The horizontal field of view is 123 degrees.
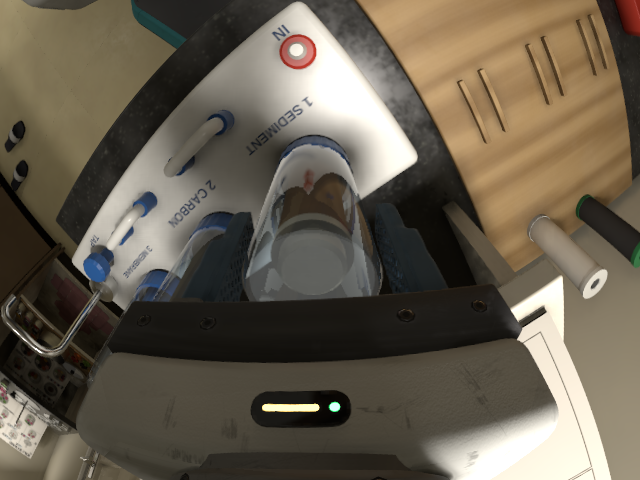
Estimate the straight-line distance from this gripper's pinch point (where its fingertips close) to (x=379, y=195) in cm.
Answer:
16.1

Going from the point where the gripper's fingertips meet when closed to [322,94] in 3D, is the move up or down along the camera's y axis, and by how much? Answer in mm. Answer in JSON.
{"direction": "up", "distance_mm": 103}

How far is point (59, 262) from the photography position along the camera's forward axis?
50.18 inches

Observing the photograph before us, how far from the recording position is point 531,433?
0.039 m

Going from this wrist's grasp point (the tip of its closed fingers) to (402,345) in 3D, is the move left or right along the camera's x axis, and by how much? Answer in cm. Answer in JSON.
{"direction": "right", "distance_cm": 2.2}

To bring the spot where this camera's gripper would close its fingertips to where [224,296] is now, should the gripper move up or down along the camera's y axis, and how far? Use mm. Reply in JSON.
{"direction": "down", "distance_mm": 31}

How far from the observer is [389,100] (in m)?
0.255

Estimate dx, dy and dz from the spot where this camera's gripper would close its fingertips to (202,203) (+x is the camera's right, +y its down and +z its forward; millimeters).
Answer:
(-105, -24, 94)

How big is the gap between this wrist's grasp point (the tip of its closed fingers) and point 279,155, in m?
0.100

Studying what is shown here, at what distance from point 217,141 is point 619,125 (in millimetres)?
491

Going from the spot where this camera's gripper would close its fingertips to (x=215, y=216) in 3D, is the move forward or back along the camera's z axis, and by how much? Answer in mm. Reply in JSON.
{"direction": "forward", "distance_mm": 91}

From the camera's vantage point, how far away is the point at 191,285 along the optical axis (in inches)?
4.14

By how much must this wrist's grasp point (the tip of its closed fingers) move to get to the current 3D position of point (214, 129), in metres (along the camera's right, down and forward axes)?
(-0.070, -0.068, 0.026)

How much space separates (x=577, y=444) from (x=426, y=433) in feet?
0.450

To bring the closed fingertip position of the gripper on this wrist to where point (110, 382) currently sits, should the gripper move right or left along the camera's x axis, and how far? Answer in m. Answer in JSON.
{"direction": "left", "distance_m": 0.046}

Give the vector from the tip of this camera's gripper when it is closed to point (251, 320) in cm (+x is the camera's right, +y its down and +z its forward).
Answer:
(-1.4, 3.0, -9.1)

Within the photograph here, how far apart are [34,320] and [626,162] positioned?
2.191 m

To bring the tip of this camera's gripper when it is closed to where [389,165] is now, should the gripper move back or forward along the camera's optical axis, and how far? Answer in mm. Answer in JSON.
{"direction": "forward", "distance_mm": 79}

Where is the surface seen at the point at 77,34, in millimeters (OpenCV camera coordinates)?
(-1069, -906, 773)

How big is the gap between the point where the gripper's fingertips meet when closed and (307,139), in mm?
83
